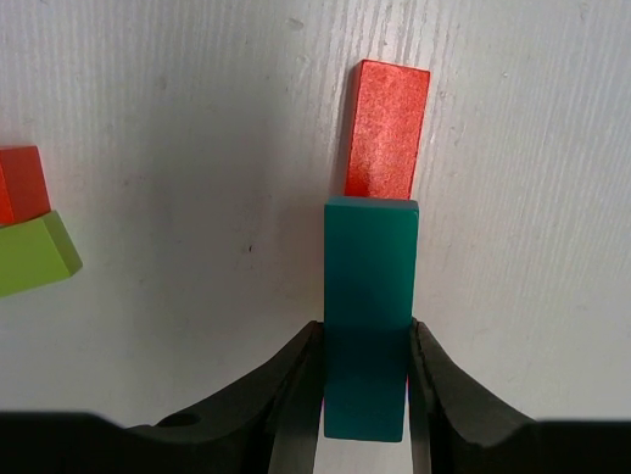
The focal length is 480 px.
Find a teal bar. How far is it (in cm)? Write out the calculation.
Position in the image: (369, 232)
Opposite edges: (324, 318), (411, 319)
Span in the image = sqrt((411 - 324)^2 + (319 - 318)^2) = 87 px
Physical span ≈ 2.5 cm
Depth = focal length * physical span / span in the image = 480 * 2.5 / 87 = 13.8 cm
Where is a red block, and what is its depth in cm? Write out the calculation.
Position in the image: (391, 91)
Opposite edges: (354, 127), (420, 137)
Span in the image = sqrt((420 - 354)^2 + (137 - 127)^2) = 67 px
Physical span ≈ 2.5 cm
Depth = focal length * physical span / span in the image = 480 * 2.5 / 67 = 17.9 cm
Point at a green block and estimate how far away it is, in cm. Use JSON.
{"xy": [37, 252], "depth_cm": 17.7}
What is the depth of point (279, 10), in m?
0.18
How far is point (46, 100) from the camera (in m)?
0.17
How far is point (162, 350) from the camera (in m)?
0.21
